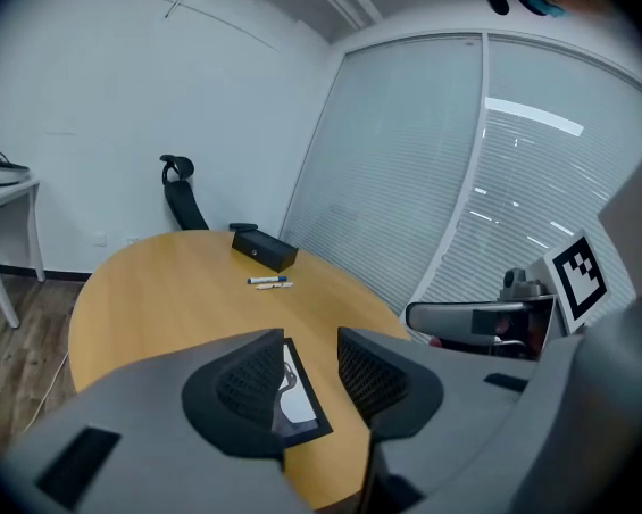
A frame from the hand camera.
> So is the surface at (x=183, y=139) further from the camera than 200 cm, would you say? True or false?
False.
> Which of these is closer to the viewer: the surface at (x=281, y=184) or the surface at (x=455, y=174)?
The surface at (x=455, y=174).
> Straight-line distance, the surface at (x=277, y=166) to the surface at (x=427, y=323) (cm)?
156.7 cm.
> The surface at (x=334, y=97) vs the surface at (x=427, y=323): is the first one nearer the camera? True or false?
False.
> What distance separates the surface at (x=278, y=167) from the camera (cm)?
137.1 cm.
